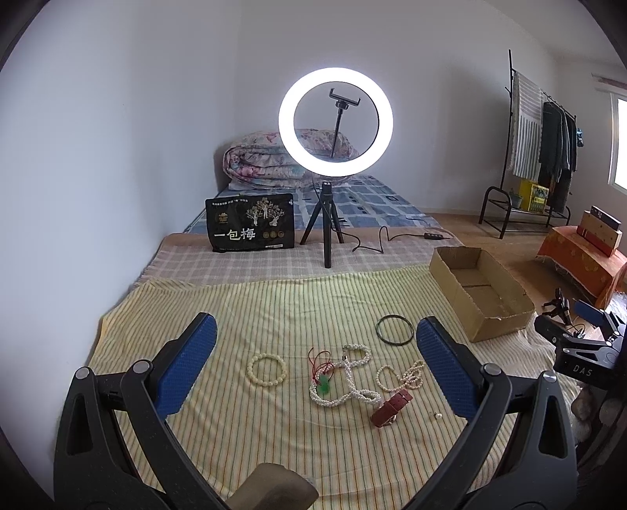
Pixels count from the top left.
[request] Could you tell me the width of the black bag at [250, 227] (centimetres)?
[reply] 14.8 cm
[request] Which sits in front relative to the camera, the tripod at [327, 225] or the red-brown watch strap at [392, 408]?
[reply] the red-brown watch strap
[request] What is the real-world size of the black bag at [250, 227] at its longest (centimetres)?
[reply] 23.6 cm
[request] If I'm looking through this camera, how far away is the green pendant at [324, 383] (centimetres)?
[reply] 30.2 cm
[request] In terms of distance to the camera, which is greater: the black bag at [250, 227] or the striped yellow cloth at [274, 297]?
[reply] the black bag
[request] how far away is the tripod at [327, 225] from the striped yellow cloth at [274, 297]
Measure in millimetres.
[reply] 225 mm
